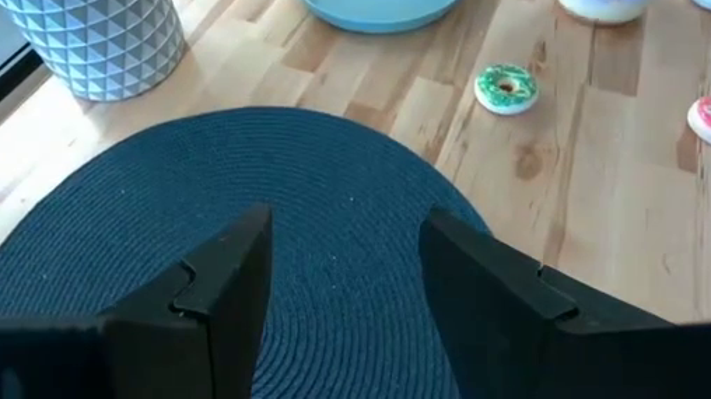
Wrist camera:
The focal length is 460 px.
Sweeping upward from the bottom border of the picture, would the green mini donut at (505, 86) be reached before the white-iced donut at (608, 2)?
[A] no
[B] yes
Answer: B
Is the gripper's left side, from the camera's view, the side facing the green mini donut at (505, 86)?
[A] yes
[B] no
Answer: B
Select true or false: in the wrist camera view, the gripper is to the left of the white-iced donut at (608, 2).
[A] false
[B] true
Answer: B
